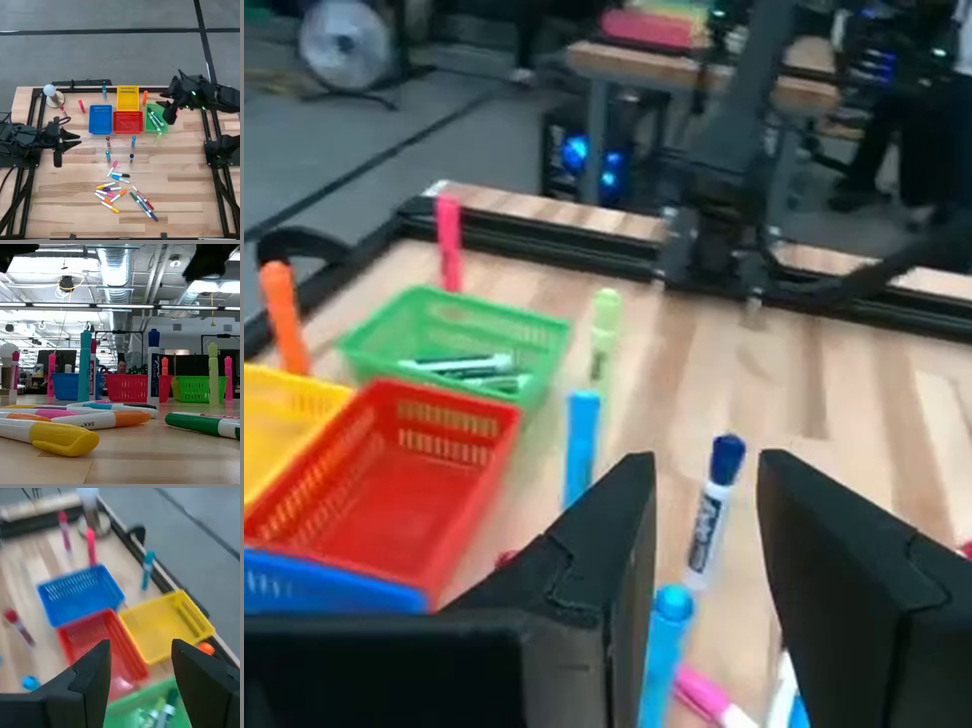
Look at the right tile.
how much to move the arm left or right and up or down so it lines up with the blue-capped marker at (714, 504)
I need it in centimeters. No need to be exact.
=> right 2, down 14
What forward distance along the gripper's pointing direction separates the fingertips from the blue-capped marker at (714, 504)? I need it in centimeters. No need to be exact. Just the number.
=> 22
